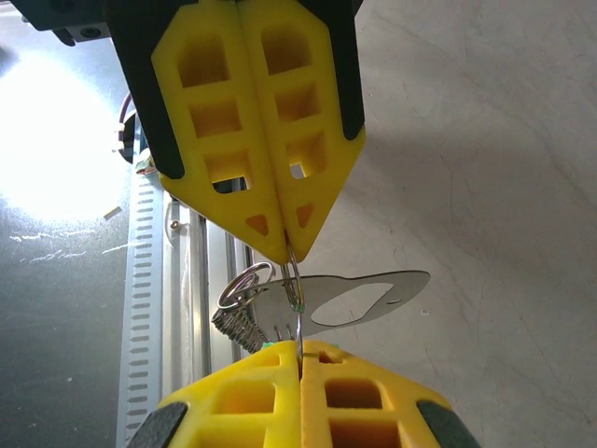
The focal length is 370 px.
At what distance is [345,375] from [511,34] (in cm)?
58.2

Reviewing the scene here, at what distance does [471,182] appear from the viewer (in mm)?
410

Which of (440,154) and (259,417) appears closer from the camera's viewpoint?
(259,417)

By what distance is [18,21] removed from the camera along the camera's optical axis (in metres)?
0.546

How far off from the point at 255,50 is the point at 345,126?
28mm

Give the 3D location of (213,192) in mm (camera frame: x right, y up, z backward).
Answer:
(-19, 8, -87)

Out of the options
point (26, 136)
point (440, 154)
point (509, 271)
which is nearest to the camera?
point (509, 271)

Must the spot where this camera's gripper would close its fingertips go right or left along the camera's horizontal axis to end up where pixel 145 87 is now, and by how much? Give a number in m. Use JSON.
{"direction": "left", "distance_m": 0.033}

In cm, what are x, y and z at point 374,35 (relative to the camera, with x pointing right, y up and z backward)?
(11.1, 26.2, -50.2)

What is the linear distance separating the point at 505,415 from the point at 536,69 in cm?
41.5

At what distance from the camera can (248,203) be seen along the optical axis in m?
0.090

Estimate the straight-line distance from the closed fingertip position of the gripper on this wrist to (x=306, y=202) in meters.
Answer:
0.041

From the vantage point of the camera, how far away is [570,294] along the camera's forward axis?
35.8cm

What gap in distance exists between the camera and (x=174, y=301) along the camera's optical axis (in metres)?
0.375

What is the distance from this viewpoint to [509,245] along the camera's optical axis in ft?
1.245

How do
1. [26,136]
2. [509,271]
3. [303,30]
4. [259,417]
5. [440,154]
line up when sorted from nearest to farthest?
1. [259,417]
2. [303,30]
3. [509,271]
4. [440,154]
5. [26,136]

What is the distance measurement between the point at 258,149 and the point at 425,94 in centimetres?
43.6

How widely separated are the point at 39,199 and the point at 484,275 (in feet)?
1.651

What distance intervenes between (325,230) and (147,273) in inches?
7.66

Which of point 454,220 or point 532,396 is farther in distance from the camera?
point 454,220

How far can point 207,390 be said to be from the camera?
0.224ft

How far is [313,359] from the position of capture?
0.262ft

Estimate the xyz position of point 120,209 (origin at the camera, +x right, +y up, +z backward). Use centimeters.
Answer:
(-19.9, 1.8, -41.8)

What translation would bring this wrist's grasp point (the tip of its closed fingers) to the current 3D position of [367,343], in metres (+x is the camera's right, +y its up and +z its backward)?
(0.068, -0.078, -0.258)

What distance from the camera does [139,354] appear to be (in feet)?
1.173

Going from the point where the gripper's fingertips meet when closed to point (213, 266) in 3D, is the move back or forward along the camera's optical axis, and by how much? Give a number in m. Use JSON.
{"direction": "forward", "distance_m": 0.295}

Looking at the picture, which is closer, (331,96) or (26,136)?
(331,96)
